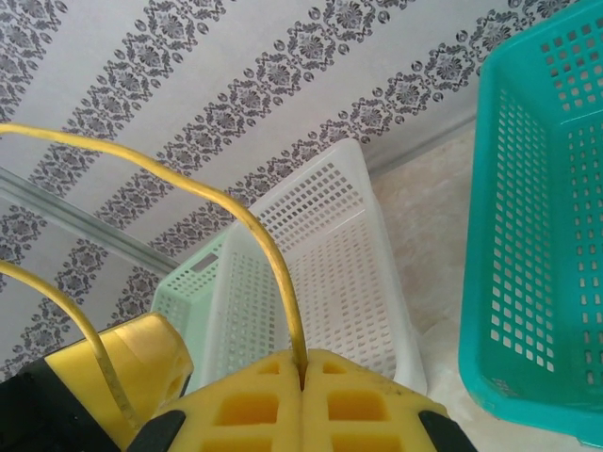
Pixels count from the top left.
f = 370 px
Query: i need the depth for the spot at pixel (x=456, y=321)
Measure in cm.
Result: ~36.5cm
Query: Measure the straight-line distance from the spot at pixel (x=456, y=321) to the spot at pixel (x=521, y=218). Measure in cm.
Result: ~11.9cm
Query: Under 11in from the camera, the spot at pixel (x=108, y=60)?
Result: No
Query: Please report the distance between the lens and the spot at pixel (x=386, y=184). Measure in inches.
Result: ~21.5in
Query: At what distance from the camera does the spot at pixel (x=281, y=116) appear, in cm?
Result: ~55.6cm
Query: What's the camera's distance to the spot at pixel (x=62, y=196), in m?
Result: ~0.767m
